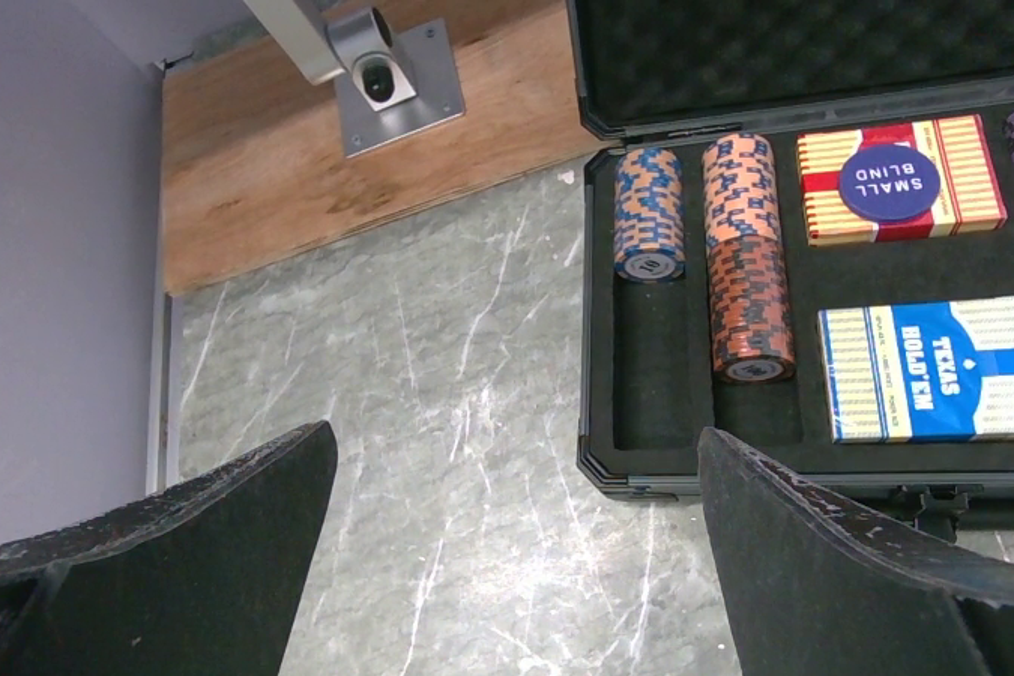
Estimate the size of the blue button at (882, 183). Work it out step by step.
Physical size: about 4.7 cm
Edge pixels: (840, 183), (939, 183)
Size in the image = 939 - 840 = 99 px
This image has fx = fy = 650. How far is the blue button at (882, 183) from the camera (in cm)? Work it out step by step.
Depth = focal length * physical size / size in the image = 650 * 4.7 / 99 = 30.9 cm
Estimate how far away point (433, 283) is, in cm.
46.4
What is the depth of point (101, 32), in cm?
59.0
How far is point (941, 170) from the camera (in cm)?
32.9
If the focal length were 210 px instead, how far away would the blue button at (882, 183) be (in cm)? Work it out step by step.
Depth = focal length * physical size / size in the image = 210 * 4.7 / 99 = 10.0 cm
